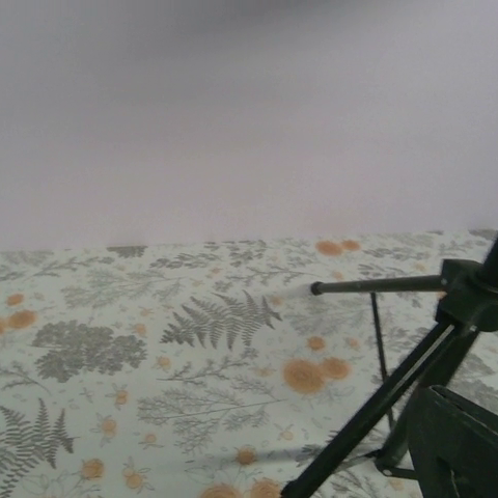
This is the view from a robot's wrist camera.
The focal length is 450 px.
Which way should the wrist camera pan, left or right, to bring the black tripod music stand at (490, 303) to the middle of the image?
right
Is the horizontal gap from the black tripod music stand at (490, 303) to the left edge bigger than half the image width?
yes
